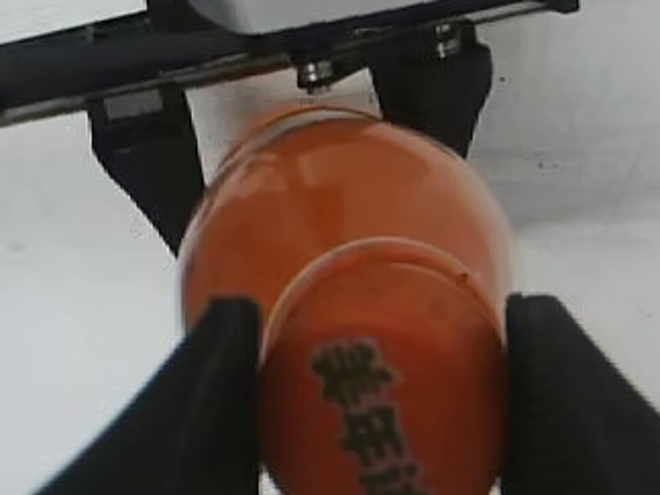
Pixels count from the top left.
Q1. In this picture, how far from the camera is the orange cap located at (381, 400)?
A1. 10.9cm

Q2. Estimate how far from the lens point (373, 441) is.
A2. 10.9cm

Q3. Is point (198, 131) or point (153, 386) the nearer one?
A3. Point (153, 386)

Q4. What's the depth of point (451, 80) in this frame?
A4. 25.9cm

